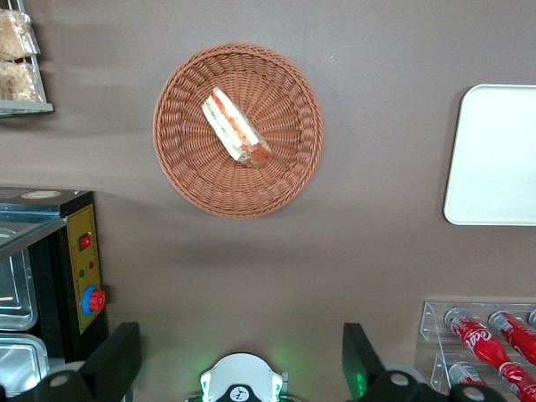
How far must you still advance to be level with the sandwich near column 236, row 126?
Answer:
40.4 cm
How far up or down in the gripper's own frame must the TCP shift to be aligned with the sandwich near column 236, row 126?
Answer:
up: 13.0 cm
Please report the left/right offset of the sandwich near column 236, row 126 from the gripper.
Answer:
left: 3.9 cm
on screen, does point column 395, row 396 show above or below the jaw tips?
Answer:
below
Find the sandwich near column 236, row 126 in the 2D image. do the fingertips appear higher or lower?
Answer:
lower
